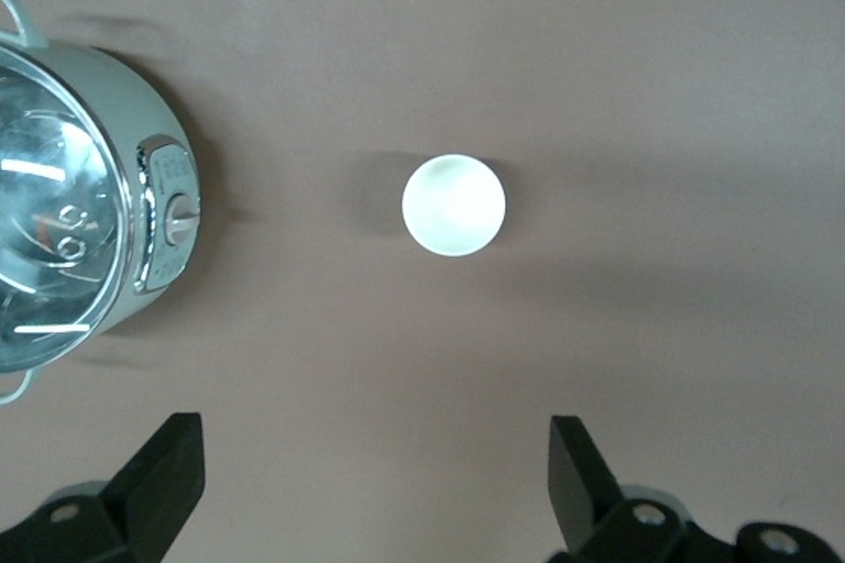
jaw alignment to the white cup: 4.1 cm right, then 5.1 cm up
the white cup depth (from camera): 46.2 cm
